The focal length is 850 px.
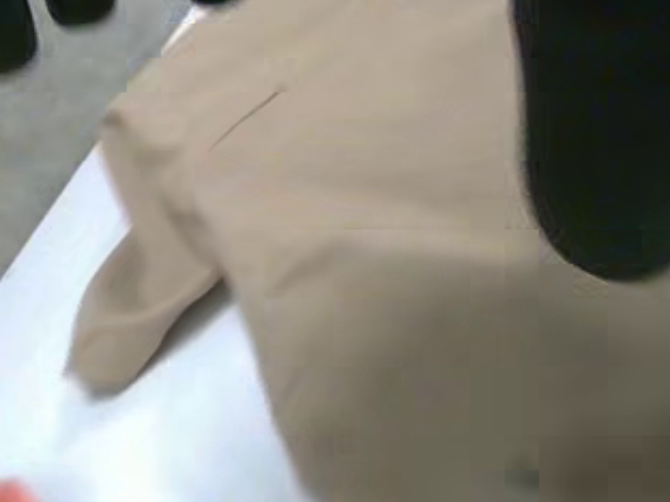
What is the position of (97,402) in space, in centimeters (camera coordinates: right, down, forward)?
(-12.6, 8.1, 44.0)

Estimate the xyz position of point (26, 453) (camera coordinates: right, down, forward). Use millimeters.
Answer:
(-172, 114, 457)

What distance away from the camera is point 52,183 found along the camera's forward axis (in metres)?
0.73

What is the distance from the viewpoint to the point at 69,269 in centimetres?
59.5

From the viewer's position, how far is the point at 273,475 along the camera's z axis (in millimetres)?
318

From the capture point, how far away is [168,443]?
0.37m

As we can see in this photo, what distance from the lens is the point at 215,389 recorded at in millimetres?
375

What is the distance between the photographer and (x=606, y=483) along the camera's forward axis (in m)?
0.23

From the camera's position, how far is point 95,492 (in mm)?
387

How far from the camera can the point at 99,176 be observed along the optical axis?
68.6 cm

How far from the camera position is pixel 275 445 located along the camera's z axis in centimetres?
32.7
